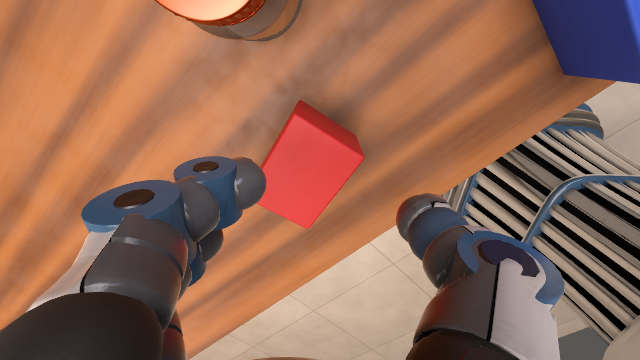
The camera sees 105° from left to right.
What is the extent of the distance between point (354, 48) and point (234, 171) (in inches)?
5.93

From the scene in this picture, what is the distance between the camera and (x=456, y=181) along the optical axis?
0.244 meters

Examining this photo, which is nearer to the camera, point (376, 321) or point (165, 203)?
point (165, 203)

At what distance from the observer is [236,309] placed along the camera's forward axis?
0.341 m

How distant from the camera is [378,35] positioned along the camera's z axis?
18.4cm

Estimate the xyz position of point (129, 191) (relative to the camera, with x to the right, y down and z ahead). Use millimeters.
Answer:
(-55, 3, 71)

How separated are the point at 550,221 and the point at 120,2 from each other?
0.860 meters

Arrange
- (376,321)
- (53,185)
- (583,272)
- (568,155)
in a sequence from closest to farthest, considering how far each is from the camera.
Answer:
(53,185) < (583,272) < (568,155) < (376,321)

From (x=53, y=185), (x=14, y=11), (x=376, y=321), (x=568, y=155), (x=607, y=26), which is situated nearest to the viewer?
(x=607, y=26)

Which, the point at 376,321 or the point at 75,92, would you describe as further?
the point at 376,321

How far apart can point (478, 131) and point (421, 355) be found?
0.721ft

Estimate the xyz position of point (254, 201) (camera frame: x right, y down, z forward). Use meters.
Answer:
(-0.026, 0.009, 0.098)

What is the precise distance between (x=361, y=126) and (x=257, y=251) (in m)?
0.186

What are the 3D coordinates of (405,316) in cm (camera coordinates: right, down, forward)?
(54.4, 86.9, 156.8)

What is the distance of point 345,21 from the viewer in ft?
0.591

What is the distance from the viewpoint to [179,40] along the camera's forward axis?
186mm

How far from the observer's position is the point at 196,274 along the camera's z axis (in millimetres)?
106

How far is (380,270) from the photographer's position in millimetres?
1370

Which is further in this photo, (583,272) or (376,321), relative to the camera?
(376,321)

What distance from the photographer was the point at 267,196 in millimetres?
194

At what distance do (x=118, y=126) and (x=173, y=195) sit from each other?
0.207m

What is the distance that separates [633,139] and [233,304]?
1.582 m

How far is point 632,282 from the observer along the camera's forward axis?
0.460 metres
